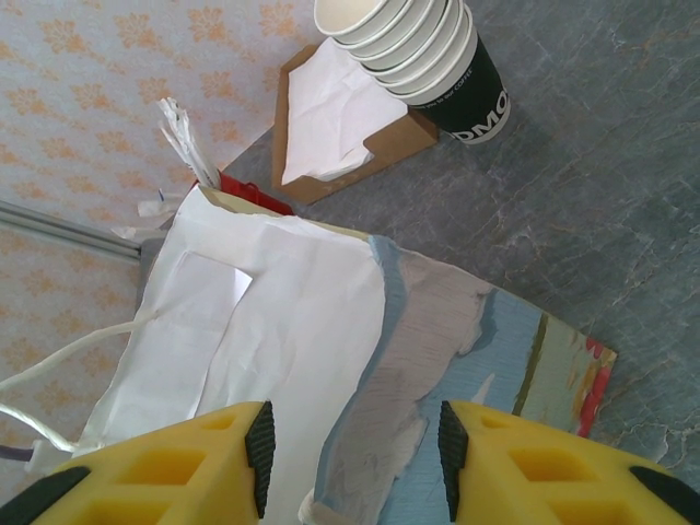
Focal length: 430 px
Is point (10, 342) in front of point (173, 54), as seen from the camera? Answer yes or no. No
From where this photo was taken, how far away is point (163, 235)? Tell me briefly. Estimated at 482 mm.
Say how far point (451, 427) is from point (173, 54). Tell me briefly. About 668 mm apart.
